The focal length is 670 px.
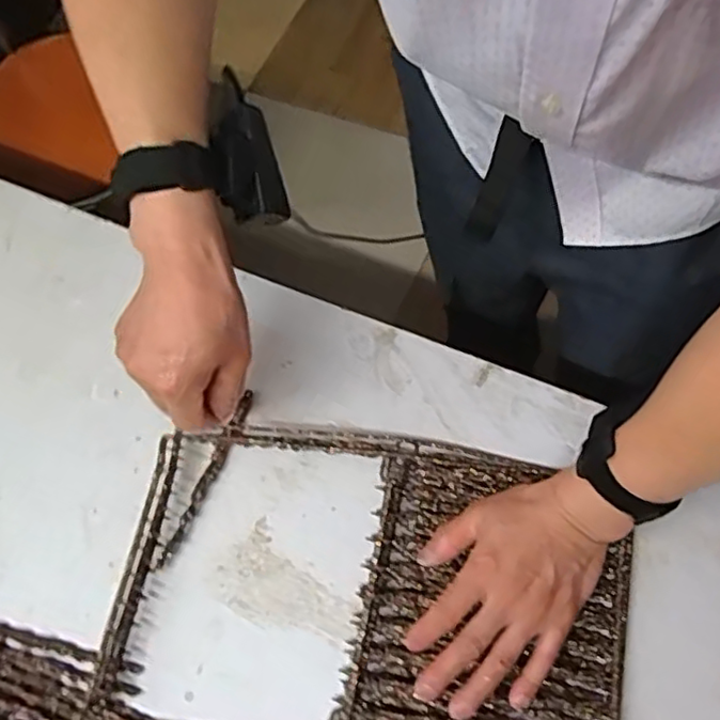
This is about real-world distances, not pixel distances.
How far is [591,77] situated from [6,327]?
56.3 centimetres

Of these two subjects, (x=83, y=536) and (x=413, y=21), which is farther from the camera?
(x=83, y=536)

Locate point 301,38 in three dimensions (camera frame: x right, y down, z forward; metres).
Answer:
(-0.133, -0.806, 1.856)

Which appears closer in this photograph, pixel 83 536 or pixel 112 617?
pixel 112 617

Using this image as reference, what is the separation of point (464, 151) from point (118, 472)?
388 mm

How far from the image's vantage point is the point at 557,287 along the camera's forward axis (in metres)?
0.66

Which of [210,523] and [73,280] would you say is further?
[73,280]

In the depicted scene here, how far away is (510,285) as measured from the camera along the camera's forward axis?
74.6 cm

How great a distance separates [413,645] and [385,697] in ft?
0.13

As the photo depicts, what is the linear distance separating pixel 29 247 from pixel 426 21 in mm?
508

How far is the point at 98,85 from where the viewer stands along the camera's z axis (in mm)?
422

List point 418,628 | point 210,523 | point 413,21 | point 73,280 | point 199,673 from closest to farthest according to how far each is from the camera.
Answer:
point 413,21 → point 418,628 → point 199,673 → point 210,523 → point 73,280

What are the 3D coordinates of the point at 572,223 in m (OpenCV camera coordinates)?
(0.169, -0.106, 0.530)

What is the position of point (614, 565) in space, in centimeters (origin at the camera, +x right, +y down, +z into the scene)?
(18.7, 15.1, 46.3)

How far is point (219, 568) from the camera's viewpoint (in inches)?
20.60

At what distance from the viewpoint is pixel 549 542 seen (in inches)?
17.05

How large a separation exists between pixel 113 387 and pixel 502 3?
0.45m

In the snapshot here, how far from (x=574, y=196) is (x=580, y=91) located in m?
0.20

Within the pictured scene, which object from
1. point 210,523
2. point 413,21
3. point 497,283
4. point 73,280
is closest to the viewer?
point 413,21

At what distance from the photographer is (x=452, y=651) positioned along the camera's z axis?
1.390 feet

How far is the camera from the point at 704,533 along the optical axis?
468 millimetres

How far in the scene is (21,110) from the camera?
124.2 cm

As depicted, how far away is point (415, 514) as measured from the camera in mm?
490
